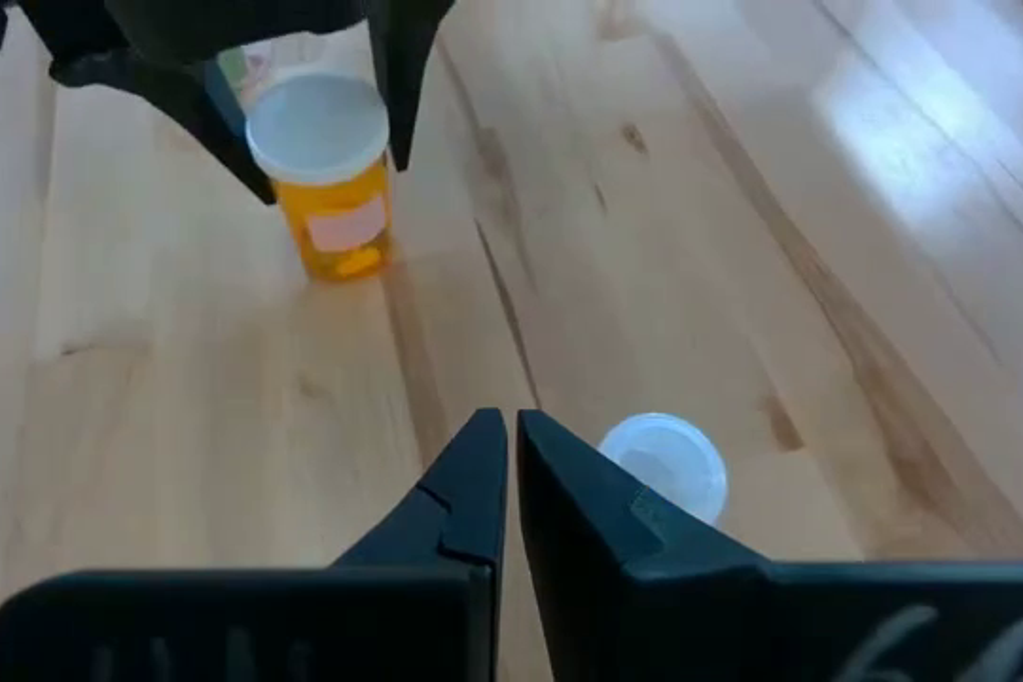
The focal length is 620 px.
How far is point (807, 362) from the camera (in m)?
0.227
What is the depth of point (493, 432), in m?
0.093
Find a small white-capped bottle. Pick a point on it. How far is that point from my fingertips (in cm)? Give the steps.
Where the fingertips would meet: at (526, 445), depth ≈ 10.9 cm
Small white-capped bottle: at (667, 468), depth ≈ 14.8 cm
Forward = object depth - fingertip depth = 14.8 - 10.9 = 3.9 cm
Right of the fingertips ≈ 3.8 cm
Down from the fingertips ≈ 1.2 cm
Distance = √(forward² + right² + down²) = √(3.9² + 3.8² + 1.2²) = 5.6 cm
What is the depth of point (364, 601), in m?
0.034
